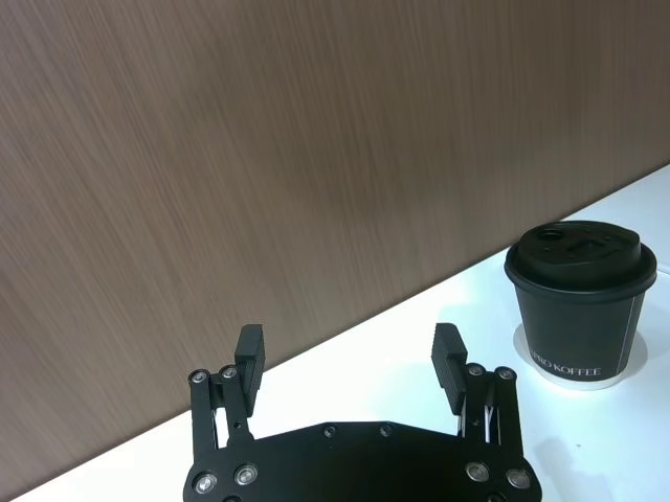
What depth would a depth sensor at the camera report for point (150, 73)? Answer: I'd say 11.8 in.
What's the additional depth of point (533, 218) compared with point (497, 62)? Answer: 3.7 in behind.
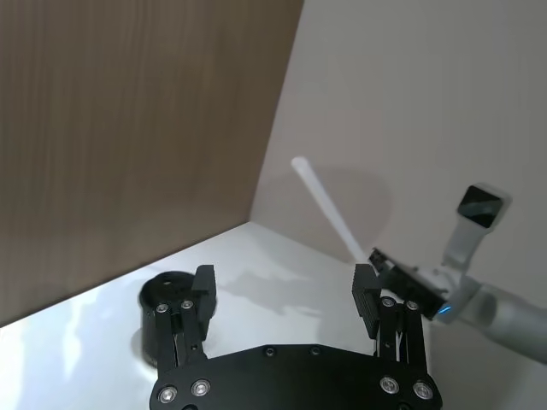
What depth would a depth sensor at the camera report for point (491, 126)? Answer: I'd say 25.8 in.
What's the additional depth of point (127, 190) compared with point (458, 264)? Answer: 3.4 in behind.
